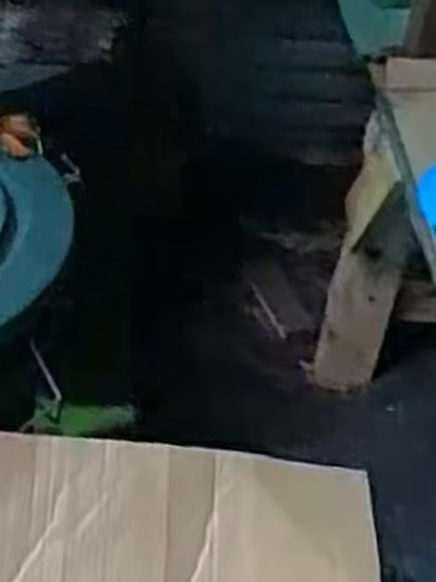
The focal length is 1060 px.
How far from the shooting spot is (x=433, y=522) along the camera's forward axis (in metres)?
1.800

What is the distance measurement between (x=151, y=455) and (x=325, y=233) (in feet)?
3.724

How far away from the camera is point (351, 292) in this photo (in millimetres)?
1772

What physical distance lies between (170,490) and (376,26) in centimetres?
106.7

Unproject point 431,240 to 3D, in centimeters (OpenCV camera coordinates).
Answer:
(25.4, -6.2, 130.5)

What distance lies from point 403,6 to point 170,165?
1.818ft

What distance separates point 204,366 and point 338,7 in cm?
68.2

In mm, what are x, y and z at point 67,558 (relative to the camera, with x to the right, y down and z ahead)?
(-138, 243, 989)

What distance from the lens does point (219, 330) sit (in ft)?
6.448

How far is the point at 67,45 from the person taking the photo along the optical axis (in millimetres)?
1308

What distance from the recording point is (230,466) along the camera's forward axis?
3.414 feet

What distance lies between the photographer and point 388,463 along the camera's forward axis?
1849 mm

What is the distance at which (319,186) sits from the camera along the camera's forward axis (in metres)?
2.076

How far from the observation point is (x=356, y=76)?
1917 millimetres

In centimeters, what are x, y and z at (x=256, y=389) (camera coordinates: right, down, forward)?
(6.7, 17.5, 194.9)

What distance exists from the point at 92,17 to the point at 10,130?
0.228m

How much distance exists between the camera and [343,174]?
220.5 cm

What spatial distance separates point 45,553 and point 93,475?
0.272ft
